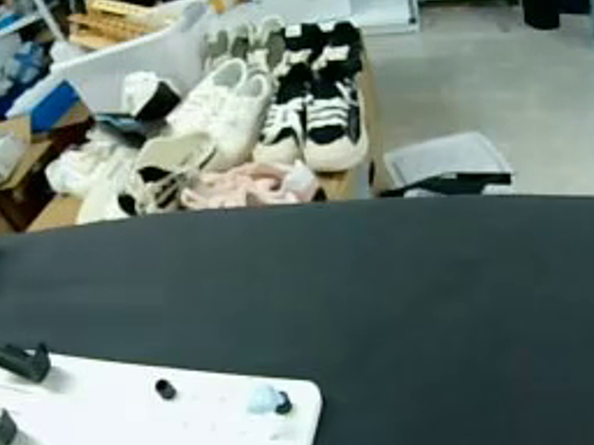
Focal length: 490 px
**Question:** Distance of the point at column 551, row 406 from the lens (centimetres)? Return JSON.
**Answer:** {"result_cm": 24.6}

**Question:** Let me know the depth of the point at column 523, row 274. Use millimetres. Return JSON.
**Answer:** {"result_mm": 322}

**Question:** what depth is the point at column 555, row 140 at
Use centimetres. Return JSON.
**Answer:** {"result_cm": 167.1}

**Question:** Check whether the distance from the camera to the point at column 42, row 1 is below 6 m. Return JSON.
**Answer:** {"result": true}

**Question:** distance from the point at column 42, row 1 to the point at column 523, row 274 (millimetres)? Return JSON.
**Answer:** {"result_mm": 3643}

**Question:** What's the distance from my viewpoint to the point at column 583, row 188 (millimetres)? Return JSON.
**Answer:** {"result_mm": 1457}

